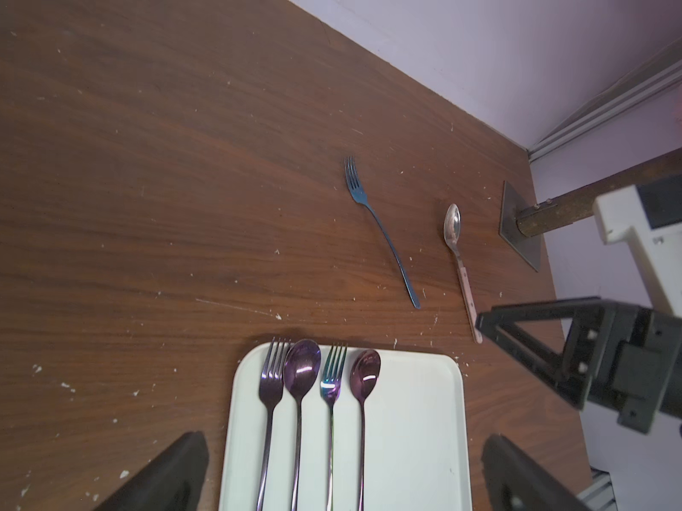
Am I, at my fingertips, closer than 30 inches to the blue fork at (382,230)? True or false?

true

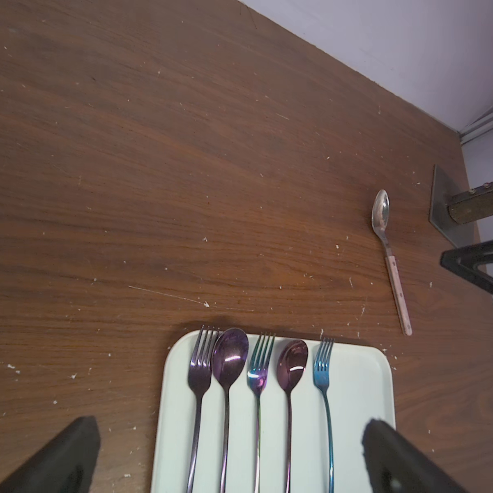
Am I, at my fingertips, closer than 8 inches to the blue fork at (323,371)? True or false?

false

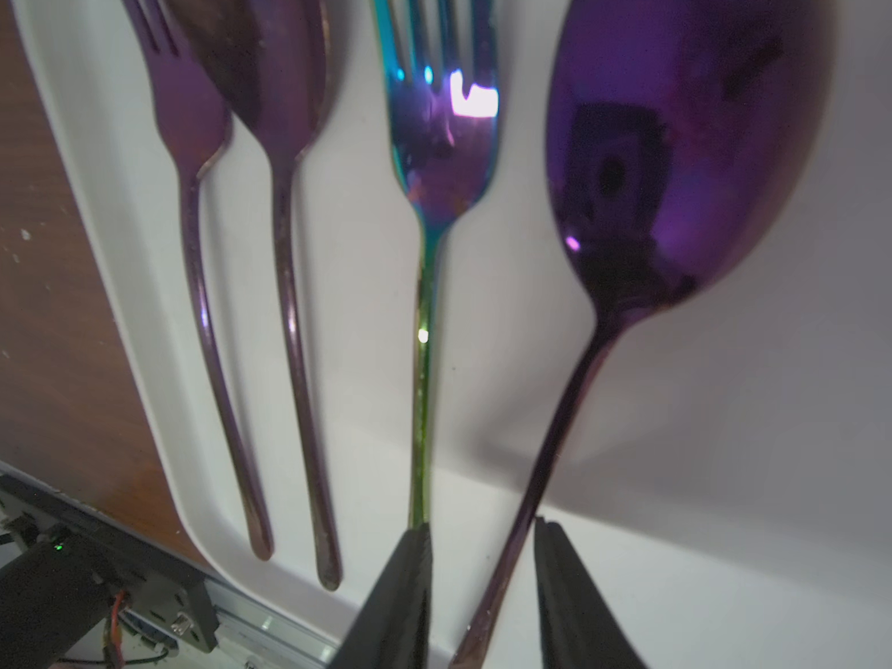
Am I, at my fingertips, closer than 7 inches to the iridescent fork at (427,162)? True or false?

true

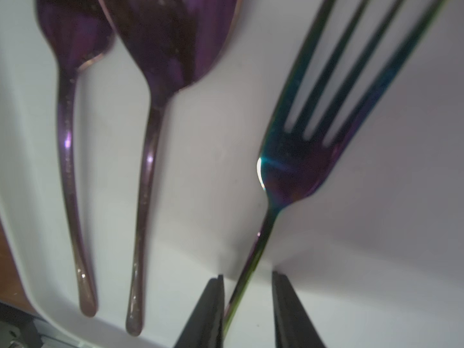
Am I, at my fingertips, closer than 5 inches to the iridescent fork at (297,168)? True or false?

true

